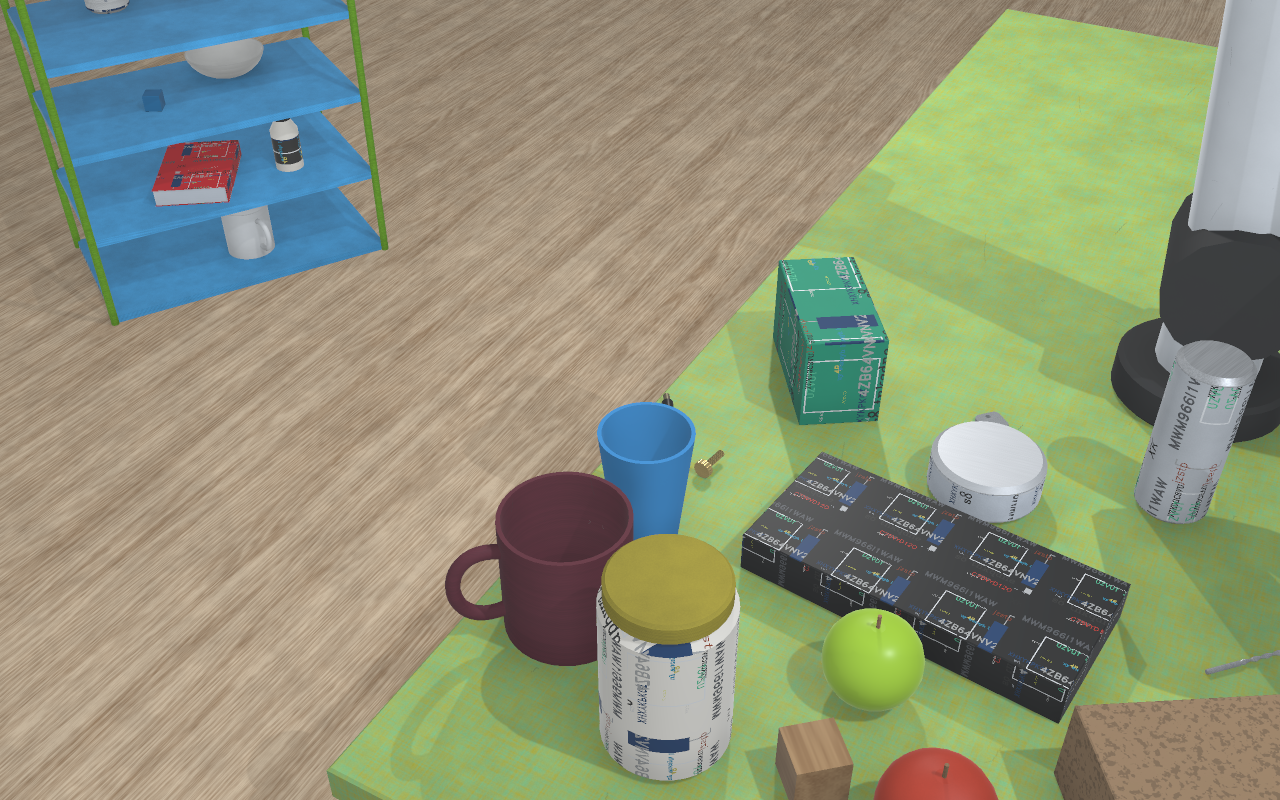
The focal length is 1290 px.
Which one is closer to the lens, the can at (1194, 430) or the jar at (667, 655), in this image? Tell me briefly.
Answer: the jar
How far back from the lens is the box at (829, 341), in centimetres? Tell me briefly.
Answer: Roughly 99.8 cm from the viewpoint.
closer one? the cup at (648, 479) / the point at (219, 587)
Tell me briefly.
Answer: The cup at (648, 479) is the nearer one.
Less than 210 cm from the camera: is that where the point at (685, 420) is?
Answer: Yes
